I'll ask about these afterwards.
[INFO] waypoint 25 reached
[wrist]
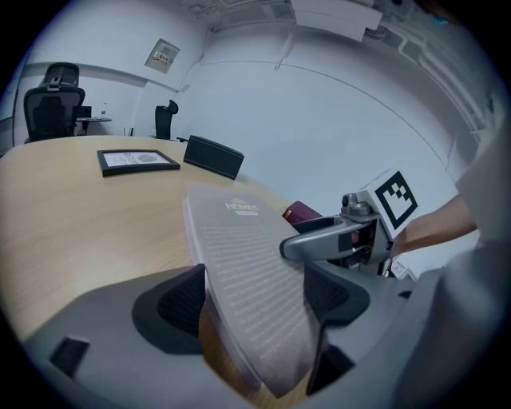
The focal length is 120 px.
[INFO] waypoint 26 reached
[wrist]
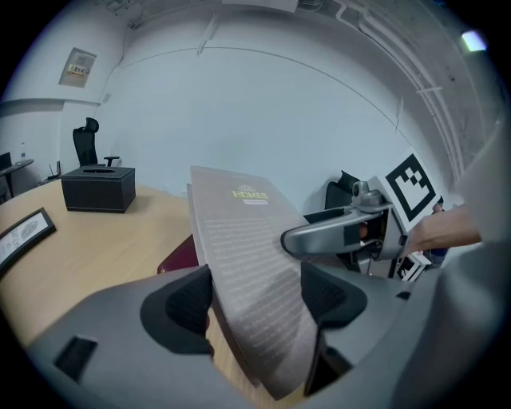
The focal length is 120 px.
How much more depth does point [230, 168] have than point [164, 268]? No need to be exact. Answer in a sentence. It's 105 cm farther away.
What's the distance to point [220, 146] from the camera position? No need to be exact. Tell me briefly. Depth: 110 cm.
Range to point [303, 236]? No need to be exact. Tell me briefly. 11 cm.
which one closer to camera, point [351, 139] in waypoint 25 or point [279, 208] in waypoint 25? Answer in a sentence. It looks like point [279, 208] in waypoint 25 is nearer.
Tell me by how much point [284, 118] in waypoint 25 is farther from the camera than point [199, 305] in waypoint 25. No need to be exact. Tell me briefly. Approximately 113 cm.
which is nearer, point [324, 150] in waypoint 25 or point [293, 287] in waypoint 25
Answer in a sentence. Point [293, 287] in waypoint 25 is nearer the lens.
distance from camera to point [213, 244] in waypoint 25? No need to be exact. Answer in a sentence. The camera is 10 cm from point [213, 244] in waypoint 25.
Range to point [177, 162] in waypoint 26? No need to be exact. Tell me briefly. 116 cm or so.
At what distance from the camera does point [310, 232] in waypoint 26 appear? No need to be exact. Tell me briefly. Maybe 11 cm.
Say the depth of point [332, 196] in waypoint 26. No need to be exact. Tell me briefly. About 103 cm from the camera.
